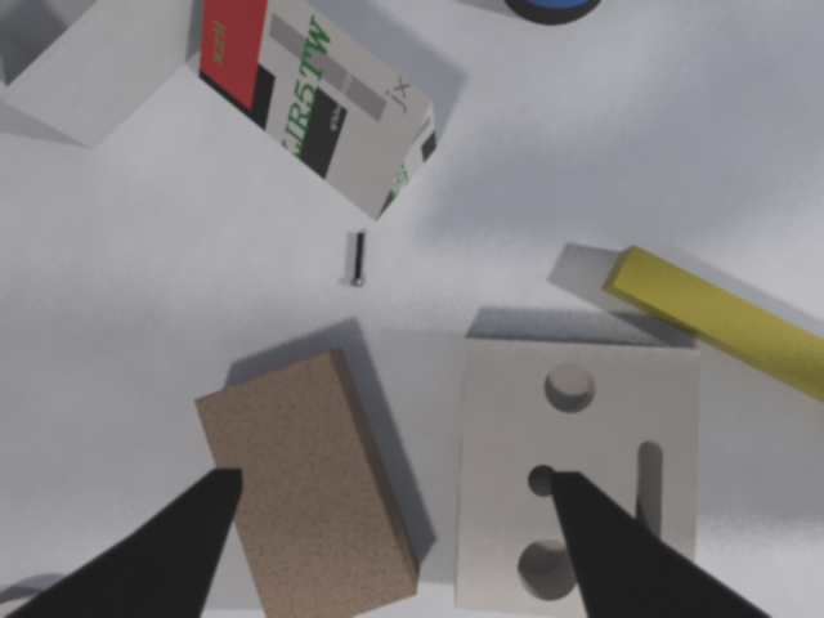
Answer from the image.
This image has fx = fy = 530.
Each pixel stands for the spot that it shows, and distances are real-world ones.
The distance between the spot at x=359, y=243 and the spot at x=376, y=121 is 6.1 centimetres.
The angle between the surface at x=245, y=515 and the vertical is 90 deg.
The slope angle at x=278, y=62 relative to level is 49 deg.
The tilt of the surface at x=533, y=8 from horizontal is 89 deg.
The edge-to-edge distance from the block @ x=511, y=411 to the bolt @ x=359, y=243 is 5.8 centimetres.
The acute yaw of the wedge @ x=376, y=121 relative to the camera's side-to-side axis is 40 deg.
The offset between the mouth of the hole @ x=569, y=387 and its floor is 1.3 centimetres.
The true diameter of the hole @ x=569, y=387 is 2.3 centimetres.
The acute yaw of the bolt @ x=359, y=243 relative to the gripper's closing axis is 87 deg.
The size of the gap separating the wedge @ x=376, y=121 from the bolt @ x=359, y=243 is 0.9 centimetres.
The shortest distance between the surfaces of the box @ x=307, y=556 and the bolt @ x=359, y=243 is 3.2 centimetres.
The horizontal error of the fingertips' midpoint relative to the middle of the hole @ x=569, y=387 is 6.6 centimetres.
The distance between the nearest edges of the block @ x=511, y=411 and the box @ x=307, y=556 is 1.7 centimetres.
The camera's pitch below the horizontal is 85 deg.
